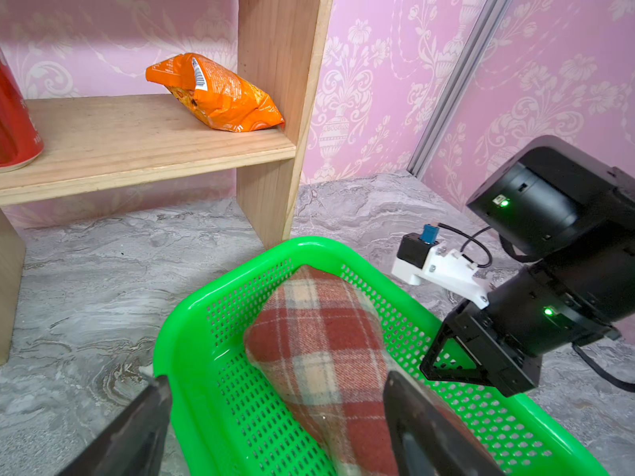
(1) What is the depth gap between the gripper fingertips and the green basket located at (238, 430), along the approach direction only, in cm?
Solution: 11 centimetres.
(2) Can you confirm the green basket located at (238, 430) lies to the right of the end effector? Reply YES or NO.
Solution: NO.
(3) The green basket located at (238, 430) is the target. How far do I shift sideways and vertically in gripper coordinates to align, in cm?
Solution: 4 centimetres left / 22 centimetres down.
